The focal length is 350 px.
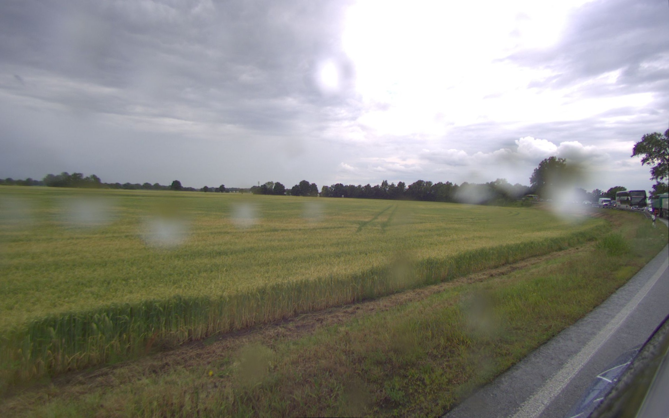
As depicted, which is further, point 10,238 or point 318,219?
point 318,219

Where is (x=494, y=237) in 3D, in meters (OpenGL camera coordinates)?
(8.97, -1.71, -18.81)

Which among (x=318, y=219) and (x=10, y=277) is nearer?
(x=10, y=277)

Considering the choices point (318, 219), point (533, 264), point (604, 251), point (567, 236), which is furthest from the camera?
point (318, 219)

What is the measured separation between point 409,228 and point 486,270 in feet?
43.3

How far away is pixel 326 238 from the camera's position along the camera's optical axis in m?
16.5

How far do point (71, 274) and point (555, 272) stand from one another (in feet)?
37.3

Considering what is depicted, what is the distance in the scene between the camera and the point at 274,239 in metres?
15.9

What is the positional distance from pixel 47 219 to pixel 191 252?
63.2 ft

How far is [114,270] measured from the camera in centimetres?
823

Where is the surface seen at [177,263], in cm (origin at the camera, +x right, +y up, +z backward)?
(-410, -153, -933)

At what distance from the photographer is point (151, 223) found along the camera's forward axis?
22.6 m

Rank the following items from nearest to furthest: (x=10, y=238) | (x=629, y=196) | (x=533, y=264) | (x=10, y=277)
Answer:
(x=10, y=277), (x=533, y=264), (x=10, y=238), (x=629, y=196)

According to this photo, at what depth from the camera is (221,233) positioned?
17.9 metres

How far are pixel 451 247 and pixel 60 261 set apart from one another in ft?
43.0

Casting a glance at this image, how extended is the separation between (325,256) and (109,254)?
6631 millimetres

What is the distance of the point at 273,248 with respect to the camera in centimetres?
1260

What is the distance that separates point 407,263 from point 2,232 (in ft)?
58.5

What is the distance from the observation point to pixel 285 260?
33.6 feet

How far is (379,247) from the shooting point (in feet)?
44.7

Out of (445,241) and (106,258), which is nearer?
(106,258)

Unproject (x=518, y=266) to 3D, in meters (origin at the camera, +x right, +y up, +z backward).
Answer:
(6.56, -2.07, -12.07)

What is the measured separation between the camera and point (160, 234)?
16.7 meters
